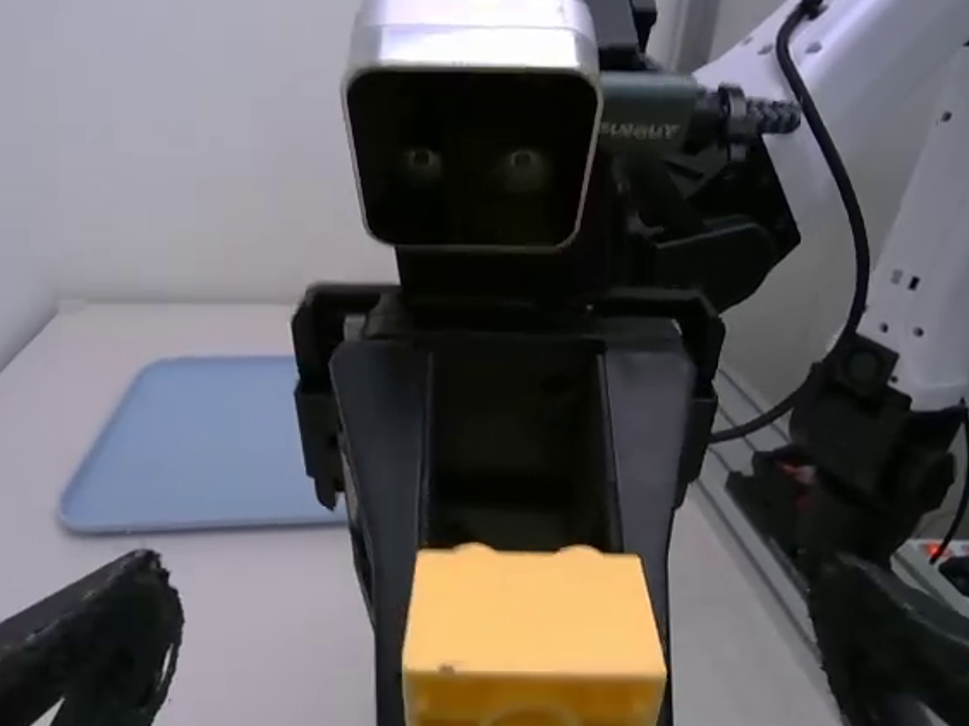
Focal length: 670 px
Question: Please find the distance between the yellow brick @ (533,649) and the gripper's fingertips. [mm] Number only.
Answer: 15

